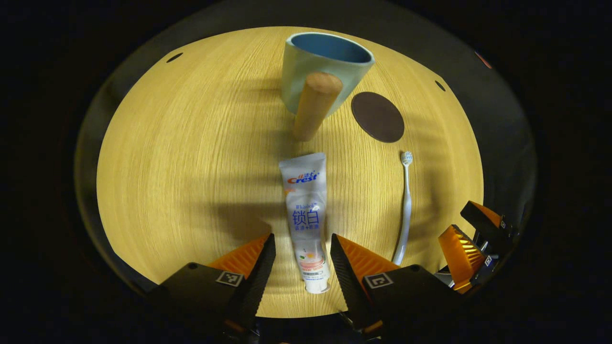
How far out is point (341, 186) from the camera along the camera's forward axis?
0.548ft

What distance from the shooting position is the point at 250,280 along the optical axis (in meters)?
0.07

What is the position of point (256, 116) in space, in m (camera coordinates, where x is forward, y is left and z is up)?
(0.161, 0.058, 0.079)

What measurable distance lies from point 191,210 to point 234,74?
0.22 meters

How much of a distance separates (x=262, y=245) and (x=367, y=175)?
0.14 metres

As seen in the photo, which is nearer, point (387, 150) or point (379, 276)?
point (379, 276)

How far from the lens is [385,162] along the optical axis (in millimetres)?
179

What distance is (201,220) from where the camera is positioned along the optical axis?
0.453ft

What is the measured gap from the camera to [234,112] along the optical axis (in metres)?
0.16

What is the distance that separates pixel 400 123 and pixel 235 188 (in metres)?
0.25

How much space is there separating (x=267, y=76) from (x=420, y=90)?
1.117ft

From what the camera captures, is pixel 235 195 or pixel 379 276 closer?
pixel 379 276

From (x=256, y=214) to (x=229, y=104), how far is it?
0.513 feet

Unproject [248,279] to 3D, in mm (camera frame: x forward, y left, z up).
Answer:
(66, 34, -69)

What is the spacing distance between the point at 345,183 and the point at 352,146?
0.168ft

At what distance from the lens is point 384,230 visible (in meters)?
0.17

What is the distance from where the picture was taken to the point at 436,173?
197 mm

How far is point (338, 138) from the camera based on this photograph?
0.570 feet

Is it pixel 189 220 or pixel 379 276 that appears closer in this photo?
pixel 379 276

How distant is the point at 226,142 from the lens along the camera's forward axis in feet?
0.50

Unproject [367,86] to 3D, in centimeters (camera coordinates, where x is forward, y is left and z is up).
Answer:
(19.7, -10.2, 16.8)
